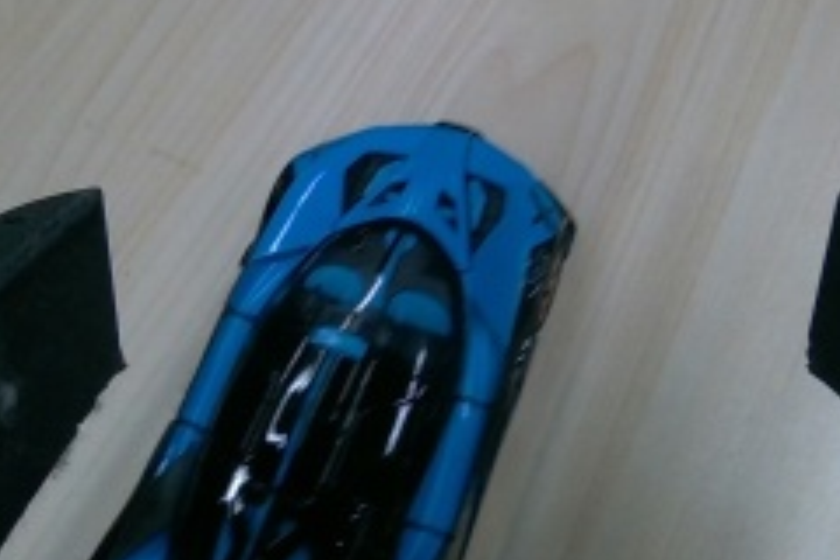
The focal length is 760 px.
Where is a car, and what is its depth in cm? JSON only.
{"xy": [316, 477], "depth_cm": 13.8}
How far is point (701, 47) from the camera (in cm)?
20.3
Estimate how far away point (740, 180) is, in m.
0.184
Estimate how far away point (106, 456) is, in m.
0.184
